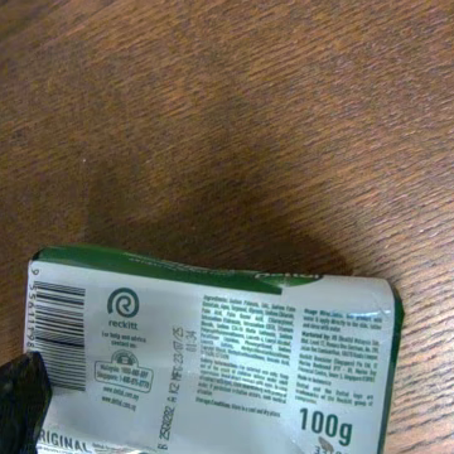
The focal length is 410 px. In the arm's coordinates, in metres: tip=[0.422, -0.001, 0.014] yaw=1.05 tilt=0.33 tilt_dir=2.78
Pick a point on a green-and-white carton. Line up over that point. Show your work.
Green-and-white carton: at (208, 360)
Where the gripper would land: (245, 375)
Error right in the picture ≈ -0.008 m
Error up in the picture ≈ 0.006 m
Picture right, in the arm's axes = (cos(yaw), sin(yaw)) = (cos(1.05), sin(1.05)) = (0.498, 0.867)
Picture up, in the arm's axes = (-sin(yaw), cos(yaw)) = (-0.867, 0.498)
Move = error right * picture right + error up * picture up = -0.008 * (0.498, 0.867) + 0.006 * (-0.867, 0.498) = (-0.009, -0.004) m
Target = tip + move = (0.422, -0.001) + (-0.009, -0.004) = (0.413, -0.005) m
Distance to move = sqrt((-0.009)^2 + (-0.004)^2) = 0.010 m
Lined up to begin with (within 0.02 m)? 0.010 < 0.02, so yes
